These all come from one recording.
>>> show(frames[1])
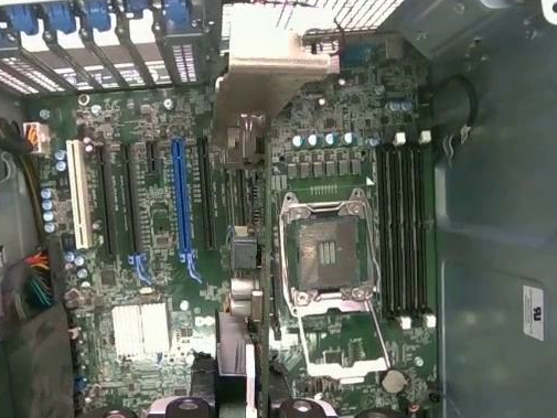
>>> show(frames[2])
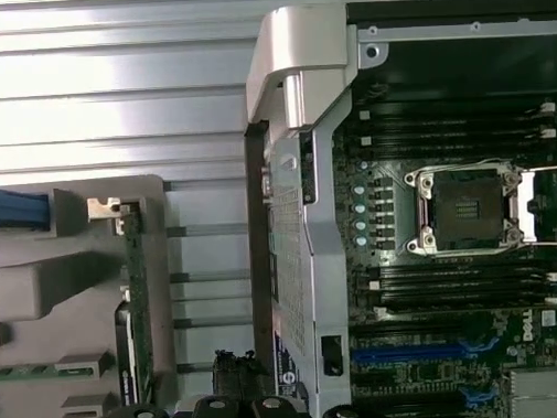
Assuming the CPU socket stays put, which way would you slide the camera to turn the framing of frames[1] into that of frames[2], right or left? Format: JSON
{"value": "left"}
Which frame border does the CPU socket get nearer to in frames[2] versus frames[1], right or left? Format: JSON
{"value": "right"}
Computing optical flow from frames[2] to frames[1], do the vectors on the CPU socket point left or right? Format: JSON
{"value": "left"}
